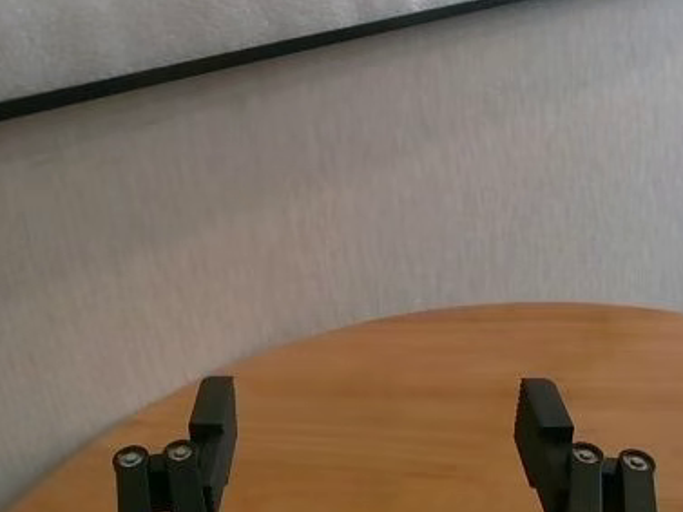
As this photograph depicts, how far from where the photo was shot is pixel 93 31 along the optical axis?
1.521 ft

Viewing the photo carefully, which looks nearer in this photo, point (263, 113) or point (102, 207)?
point (102, 207)

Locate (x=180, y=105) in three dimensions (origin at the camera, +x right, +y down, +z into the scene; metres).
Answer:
(-0.123, -0.115, 0.536)

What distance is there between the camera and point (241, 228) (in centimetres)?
59.2

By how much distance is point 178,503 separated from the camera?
0.454 feet

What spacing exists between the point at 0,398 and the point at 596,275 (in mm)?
769

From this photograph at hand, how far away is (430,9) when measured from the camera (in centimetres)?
66.4

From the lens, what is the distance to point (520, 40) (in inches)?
31.26

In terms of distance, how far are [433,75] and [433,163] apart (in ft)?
0.295

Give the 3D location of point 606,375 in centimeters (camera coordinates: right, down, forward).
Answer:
(17.9, 8.0, 48.6)

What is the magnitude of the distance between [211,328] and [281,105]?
0.641 feet

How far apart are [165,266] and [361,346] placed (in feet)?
0.557

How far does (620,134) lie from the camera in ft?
3.173

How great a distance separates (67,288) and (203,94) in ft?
0.583

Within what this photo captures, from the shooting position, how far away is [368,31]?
2.018ft

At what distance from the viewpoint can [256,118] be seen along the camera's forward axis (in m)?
0.583

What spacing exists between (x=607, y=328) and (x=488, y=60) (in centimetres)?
34.6

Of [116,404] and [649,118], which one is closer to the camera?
[116,404]

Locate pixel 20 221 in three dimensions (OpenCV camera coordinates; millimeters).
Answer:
(-216, -23, 474)

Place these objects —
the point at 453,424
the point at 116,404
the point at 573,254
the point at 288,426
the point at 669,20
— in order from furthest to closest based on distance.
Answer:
the point at 669,20 → the point at 573,254 → the point at 116,404 → the point at 288,426 → the point at 453,424

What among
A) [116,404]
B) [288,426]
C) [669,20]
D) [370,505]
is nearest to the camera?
[370,505]

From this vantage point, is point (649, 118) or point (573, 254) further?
point (649, 118)

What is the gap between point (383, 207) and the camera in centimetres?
69.4
